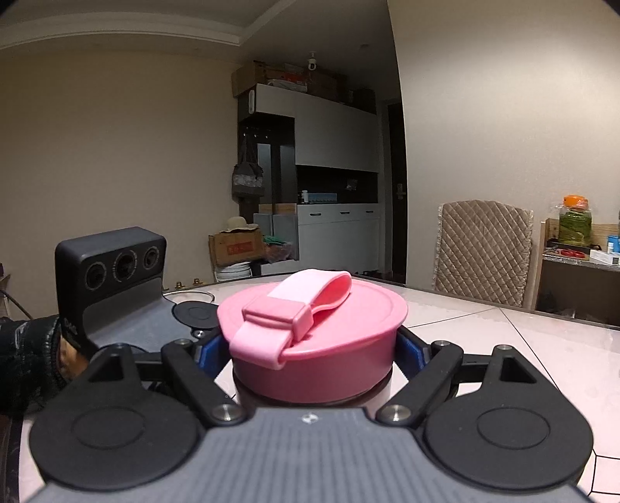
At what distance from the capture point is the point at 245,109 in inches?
85.14

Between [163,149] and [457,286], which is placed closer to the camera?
[457,286]

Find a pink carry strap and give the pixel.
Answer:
[306,306]

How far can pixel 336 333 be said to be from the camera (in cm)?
9.9

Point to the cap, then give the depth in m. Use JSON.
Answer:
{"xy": [318, 341], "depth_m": 0.095}

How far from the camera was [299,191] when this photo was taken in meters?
2.600

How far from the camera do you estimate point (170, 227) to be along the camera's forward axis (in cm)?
210.1

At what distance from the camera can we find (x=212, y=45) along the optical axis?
1.787m

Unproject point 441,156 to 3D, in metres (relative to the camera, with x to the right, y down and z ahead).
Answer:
(0.617, -0.493, 1.209)

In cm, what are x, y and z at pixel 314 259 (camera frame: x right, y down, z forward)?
(3.2, -0.8, 261.0)

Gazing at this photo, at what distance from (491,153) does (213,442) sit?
53.04 inches

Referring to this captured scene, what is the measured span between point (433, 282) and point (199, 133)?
2087mm

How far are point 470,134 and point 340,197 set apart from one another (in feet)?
6.841

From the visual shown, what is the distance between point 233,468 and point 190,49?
8.911ft

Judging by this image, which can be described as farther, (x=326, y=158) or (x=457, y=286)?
(x=326, y=158)

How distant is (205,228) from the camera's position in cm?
229.0

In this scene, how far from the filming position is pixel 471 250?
3.400 feet

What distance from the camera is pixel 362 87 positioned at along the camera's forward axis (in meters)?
2.769

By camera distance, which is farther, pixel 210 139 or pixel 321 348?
pixel 210 139
